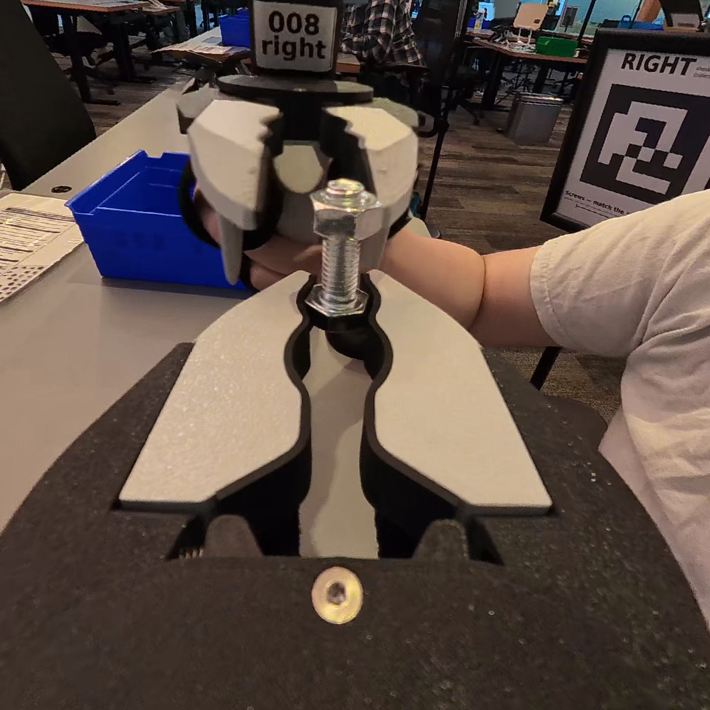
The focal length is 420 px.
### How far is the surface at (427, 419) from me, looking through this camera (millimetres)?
80 millimetres

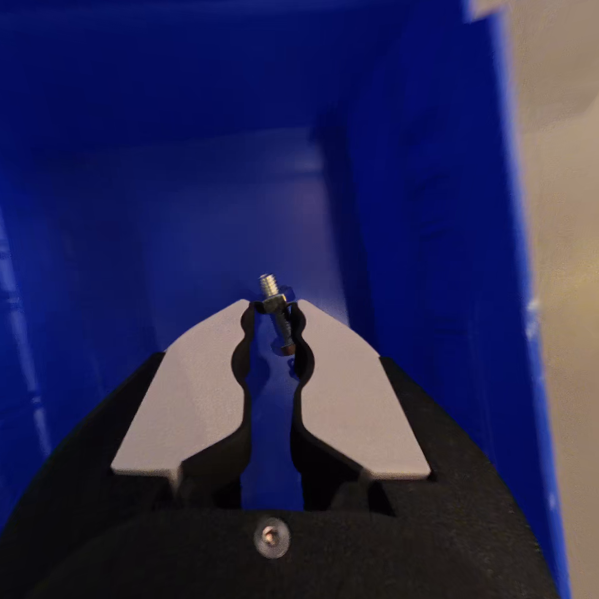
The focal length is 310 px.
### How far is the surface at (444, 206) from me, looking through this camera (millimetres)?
145 millimetres

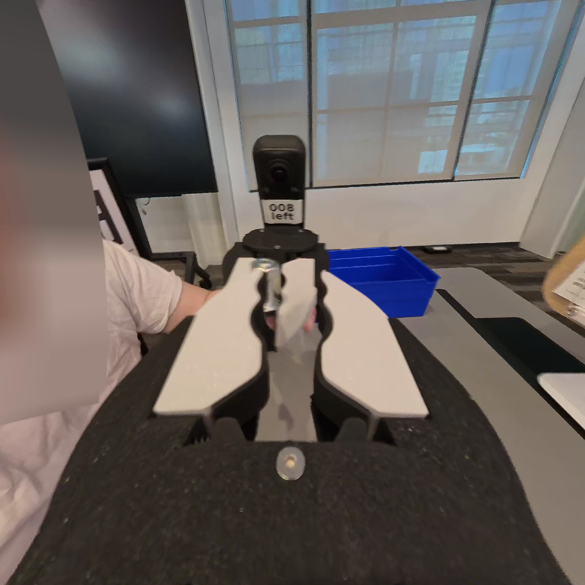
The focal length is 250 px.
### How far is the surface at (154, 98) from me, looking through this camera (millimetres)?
1313 millimetres

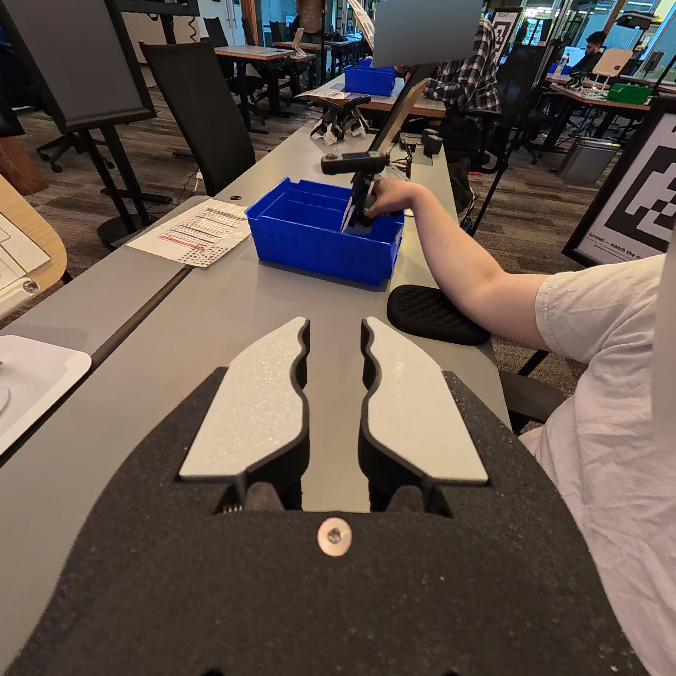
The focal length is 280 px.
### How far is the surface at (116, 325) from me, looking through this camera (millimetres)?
452 millimetres

